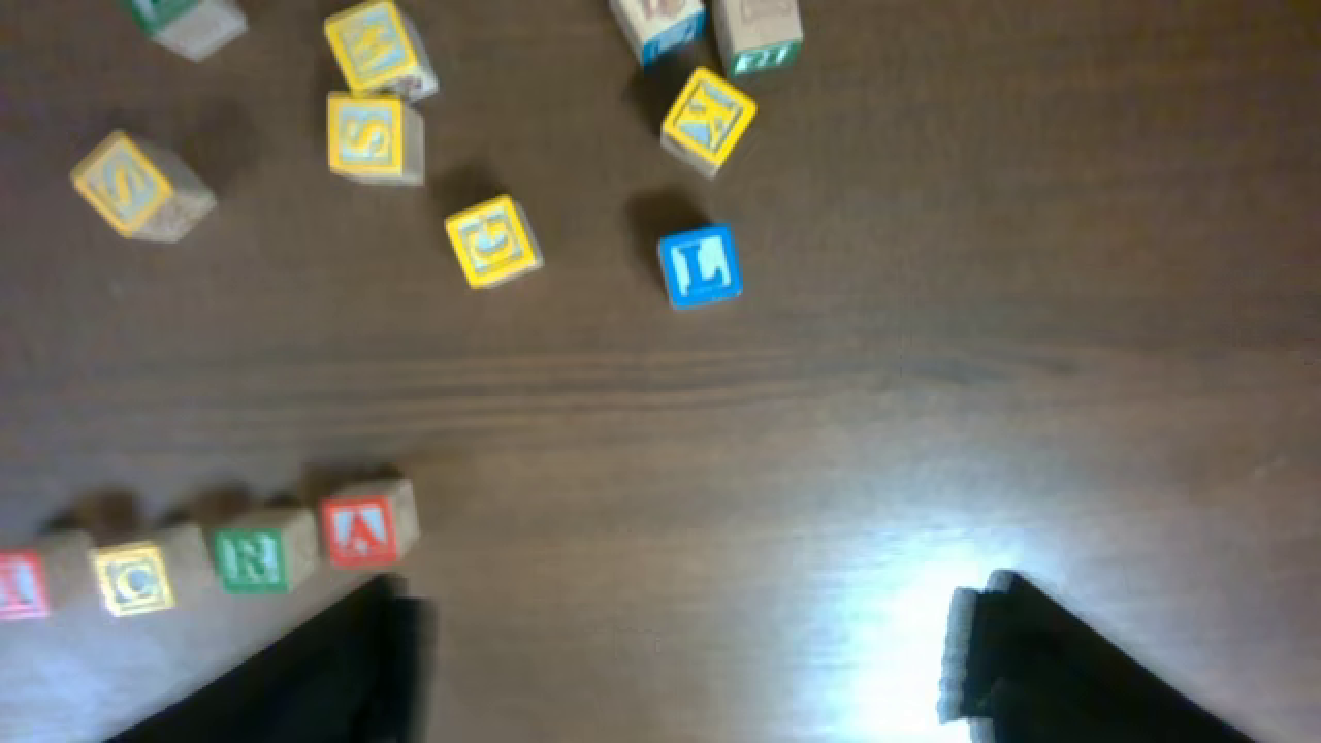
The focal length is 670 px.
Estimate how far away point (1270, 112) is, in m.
0.322
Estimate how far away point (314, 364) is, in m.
0.322
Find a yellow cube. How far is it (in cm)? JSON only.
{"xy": [498, 248], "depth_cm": 28.9}
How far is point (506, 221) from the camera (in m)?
0.288
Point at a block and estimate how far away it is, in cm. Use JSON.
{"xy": [135, 182], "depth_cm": 28.2}
